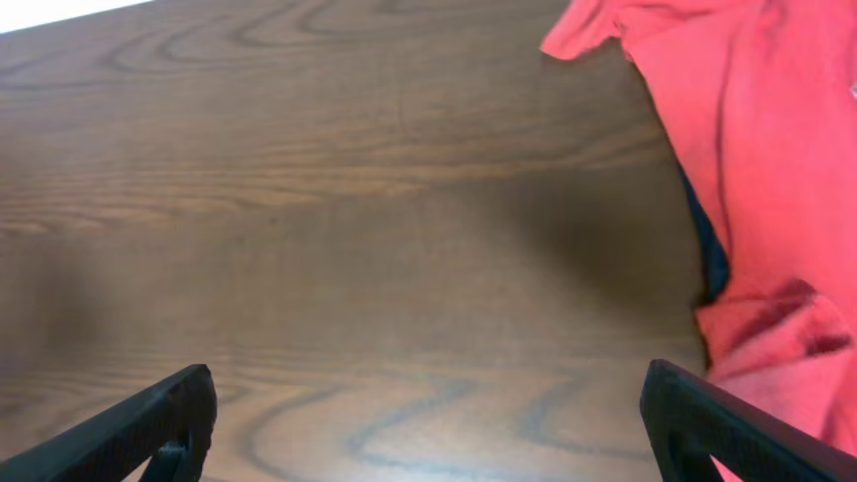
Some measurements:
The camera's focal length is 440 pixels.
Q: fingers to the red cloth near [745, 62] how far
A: 401 mm
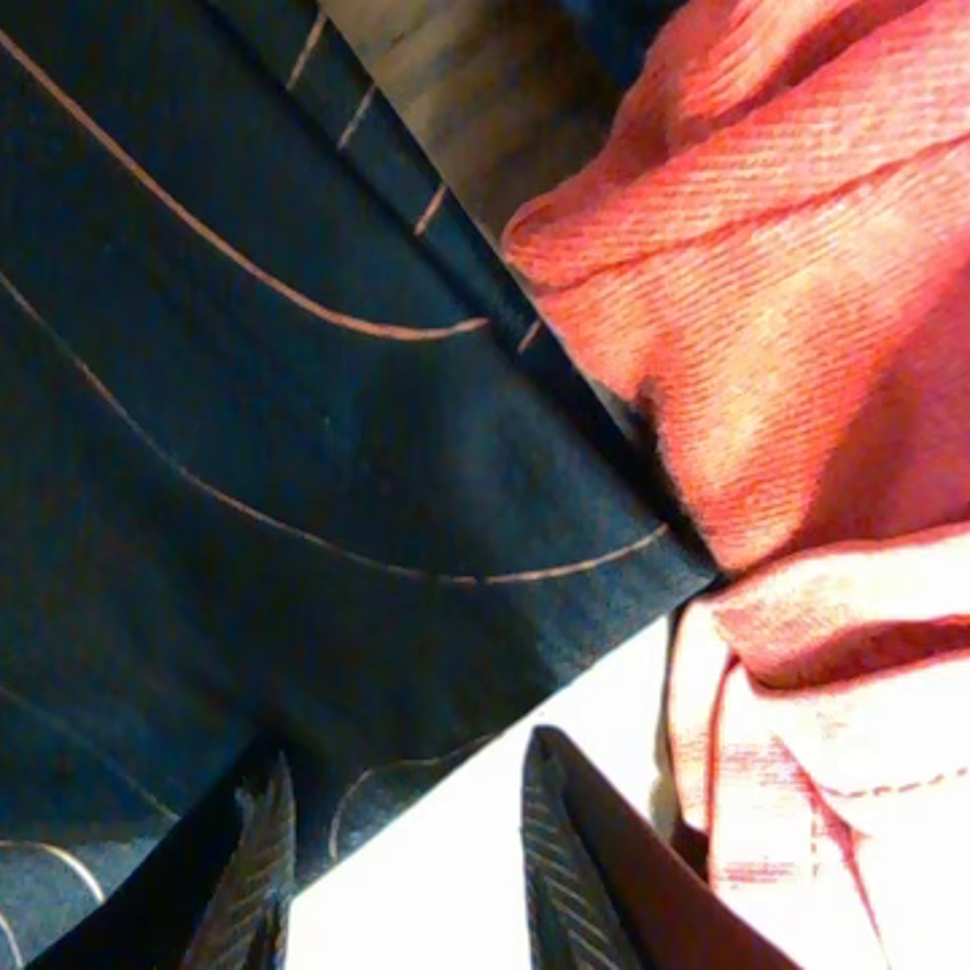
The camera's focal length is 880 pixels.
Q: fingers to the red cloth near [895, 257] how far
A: 70 mm
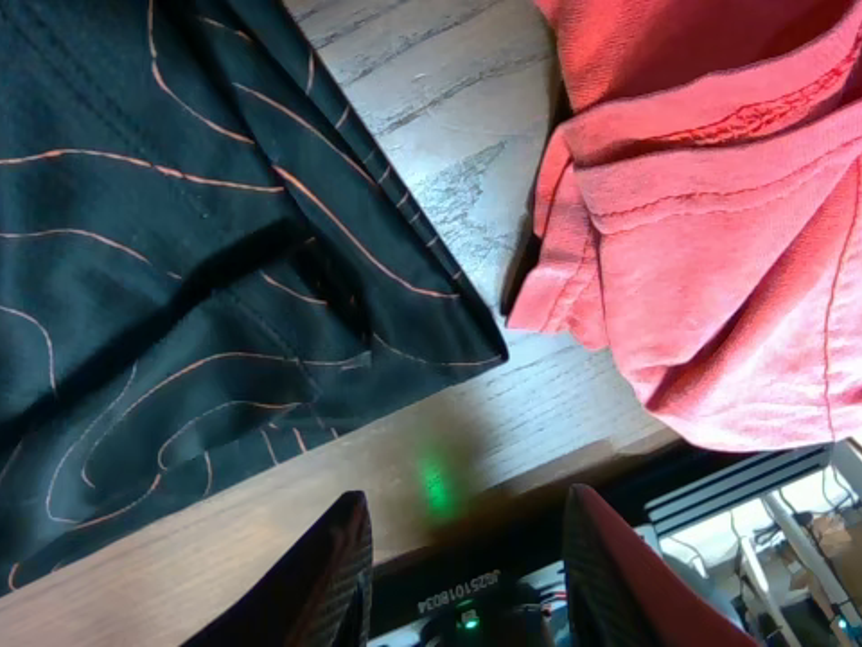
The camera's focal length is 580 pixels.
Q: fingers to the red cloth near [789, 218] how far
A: 98 mm
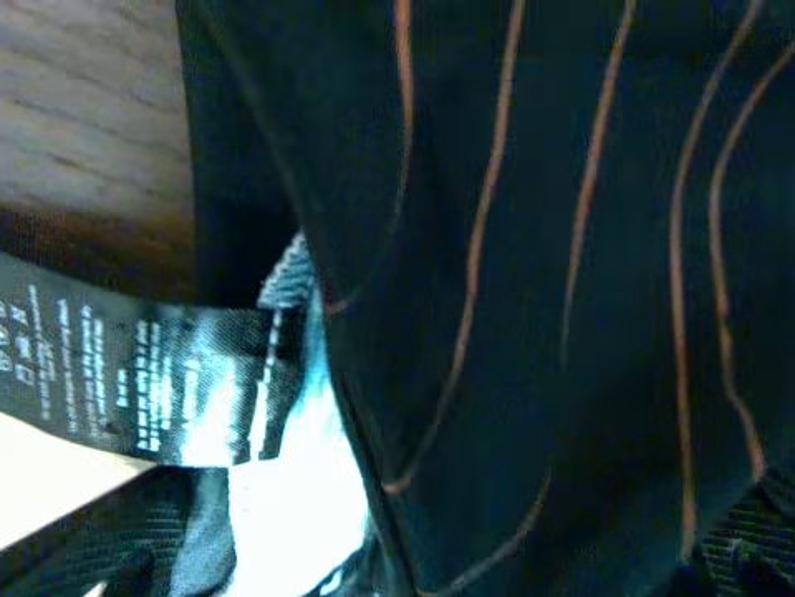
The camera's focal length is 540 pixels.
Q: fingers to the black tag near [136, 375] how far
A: 52 mm
